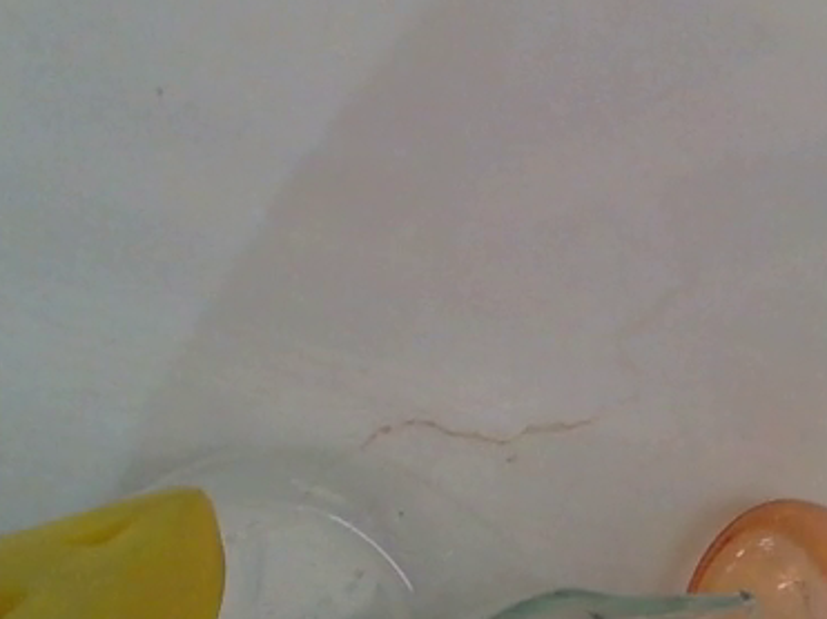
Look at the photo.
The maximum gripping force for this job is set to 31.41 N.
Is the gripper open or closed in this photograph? The gripper's state cannot be determined with certainty, because its jaws are not clearly identifiable in this view.
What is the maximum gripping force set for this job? 31.41 N
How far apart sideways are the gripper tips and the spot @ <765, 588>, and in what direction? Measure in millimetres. Right by 77 millimeters
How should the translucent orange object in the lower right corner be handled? It should be grasped gently and lifted slowly, as it may be fragile or slippery.
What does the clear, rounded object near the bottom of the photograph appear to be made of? Clear plastic or glass
